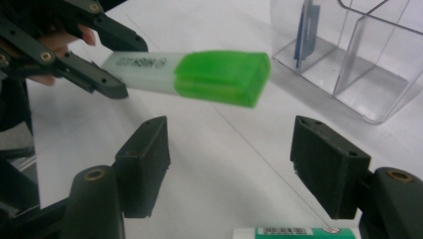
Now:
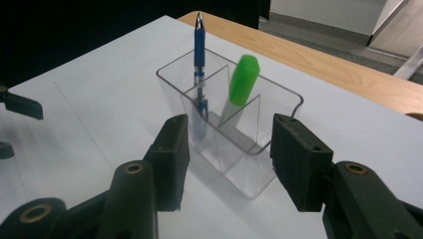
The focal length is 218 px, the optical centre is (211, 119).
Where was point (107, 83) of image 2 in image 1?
[180, 11]
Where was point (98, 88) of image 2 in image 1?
[171, 16]
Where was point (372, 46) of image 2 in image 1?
out of view
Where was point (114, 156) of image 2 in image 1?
hidden
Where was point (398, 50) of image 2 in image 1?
out of view
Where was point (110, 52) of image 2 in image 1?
out of view
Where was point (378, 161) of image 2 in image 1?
out of view
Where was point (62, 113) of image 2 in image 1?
hidden
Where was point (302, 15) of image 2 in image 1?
out of view
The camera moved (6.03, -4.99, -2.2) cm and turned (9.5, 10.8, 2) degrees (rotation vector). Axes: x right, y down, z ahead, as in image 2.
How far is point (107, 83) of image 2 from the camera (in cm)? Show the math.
In image 1: (180, 11)
Lens distortion: small
Corrected for the turn = (180, 11) rotated by (-9.5, -10.8, -2) degrees = (137, 51)
Shift in y = 51 - 83 = -32 px
Pixels from centre = 51 - 119 = -68 px
Depth = (focal length * move down - pixels from centre * move ahead) / shift = (218 * (-4.99) - (-68) * (-2.2)) / (-32) = (-1087.82 - 149.6) / (-32) = -1237.42 / (-32) = 38.7 cm
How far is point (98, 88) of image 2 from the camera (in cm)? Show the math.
In image 1: (171, 16)
Lens distortion: small
Corrected for the turn = (171, 16) rotated by (-9.5, -10.8, -2) degrees = (127, 55)
Shift in y = 55 - 88 = -33 px
Pixels from centre = 55 - 119 = -64 px
Depth = (focal length * move down - pixels from centre * move ahead) / shift = (218 * (-4.99) - (-64) * (-2.2)) / (-33) = (-1087.82 - 140.8) / (-33) = -1228.62 / (-33) = 37.2 cm
